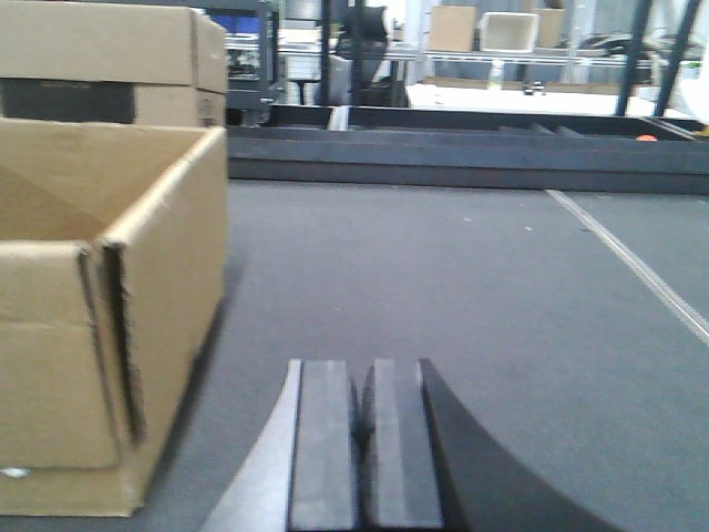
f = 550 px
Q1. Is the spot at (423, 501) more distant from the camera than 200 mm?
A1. No

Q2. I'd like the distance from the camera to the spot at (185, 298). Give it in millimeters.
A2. 436

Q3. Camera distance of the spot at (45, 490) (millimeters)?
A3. 337

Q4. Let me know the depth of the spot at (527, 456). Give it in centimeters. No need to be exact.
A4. 42

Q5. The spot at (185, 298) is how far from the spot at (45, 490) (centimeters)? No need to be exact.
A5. 16

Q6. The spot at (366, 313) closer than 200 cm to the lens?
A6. Yes

